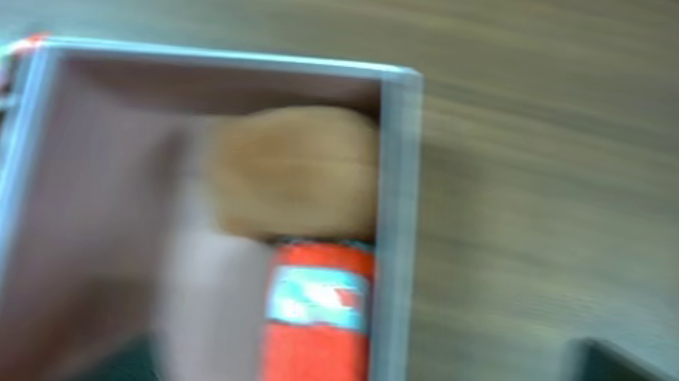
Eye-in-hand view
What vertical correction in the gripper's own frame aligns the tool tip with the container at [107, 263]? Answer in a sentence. For the arm to point straight at the container at [107, 263], its up/down shift in gripper coordinates is 4 inches down.
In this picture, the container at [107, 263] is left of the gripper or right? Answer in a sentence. Compared with the jaws, the container is off to the left.
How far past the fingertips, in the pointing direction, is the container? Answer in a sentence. Moving straight along its axis, the tool tip reaches the level of the container after 7 inches.
